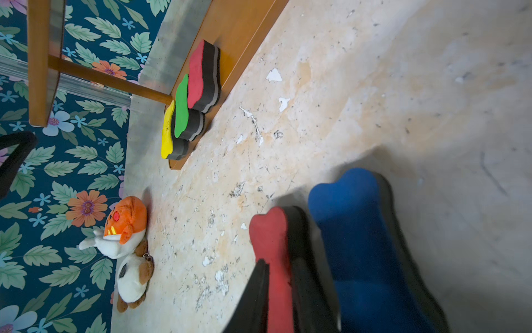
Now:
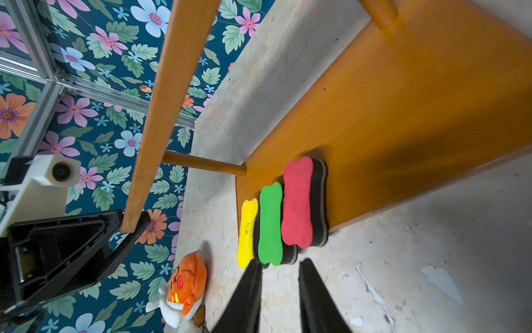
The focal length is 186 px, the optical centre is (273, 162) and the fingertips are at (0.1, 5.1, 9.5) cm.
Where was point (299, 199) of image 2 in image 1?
[196, 70]
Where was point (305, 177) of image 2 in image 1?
[200, 53]
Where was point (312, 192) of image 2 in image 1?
[205, 60]
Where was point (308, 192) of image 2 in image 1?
[201, 60]
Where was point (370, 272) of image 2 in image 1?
[245, 102]
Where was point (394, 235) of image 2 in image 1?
[256, 69]
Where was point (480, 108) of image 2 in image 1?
out of view
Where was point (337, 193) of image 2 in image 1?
[225, 60]
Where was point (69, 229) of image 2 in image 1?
out of view
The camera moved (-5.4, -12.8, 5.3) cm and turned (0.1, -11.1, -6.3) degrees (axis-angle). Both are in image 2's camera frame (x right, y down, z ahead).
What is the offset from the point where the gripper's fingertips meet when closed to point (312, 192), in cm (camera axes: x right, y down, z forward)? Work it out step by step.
In image 1: (205, 60)
Lens distortion: small, but non-square pixels can throw off triangulation
Depth ≈ 15.4 cm
Right of the camera ≈ 3.2 cm
Down from the camera ≈ 2.3 cm
From the fingertips = (right, down, depth) - fingertips = (3.2, 2.3, 15.4) - (0.1, 5.1, 9.5) = (3.1, -2.8, 5.9) cm
Would the fingertips close on that exact spot? no
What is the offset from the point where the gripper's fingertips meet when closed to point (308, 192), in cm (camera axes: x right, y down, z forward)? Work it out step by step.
In image 1: (201, 60)
Lens distortion: small, but non-square pixels can throw off triangulation
Depth ≈ 15.3 cm
Right of the camera ≈ 2.9 cm
Down from the camera ≈ 2.3 cm
From the fingertips = (right, down, depth) - fingertips = (2.9, 2.3, 15.3) - (0.1, 5.1, 9.5) = (2.8, -2.8, 5.8) cm
Would the fingertips close on that exact spot? no
